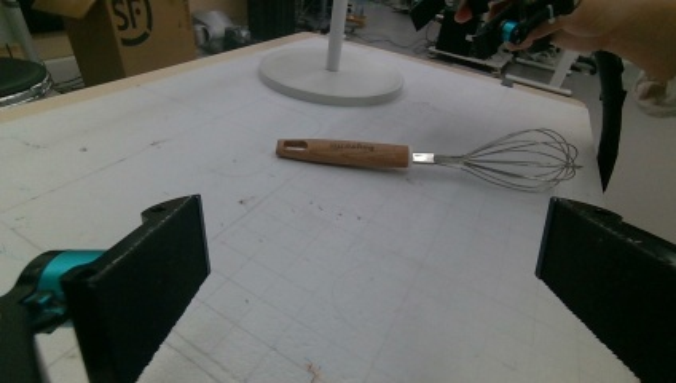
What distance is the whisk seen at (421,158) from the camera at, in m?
0.339
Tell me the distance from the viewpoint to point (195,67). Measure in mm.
503
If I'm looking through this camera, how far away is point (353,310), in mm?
197
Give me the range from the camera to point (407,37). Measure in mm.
3296
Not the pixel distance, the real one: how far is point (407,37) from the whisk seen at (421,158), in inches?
131.5
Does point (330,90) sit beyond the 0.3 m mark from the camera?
Yes.
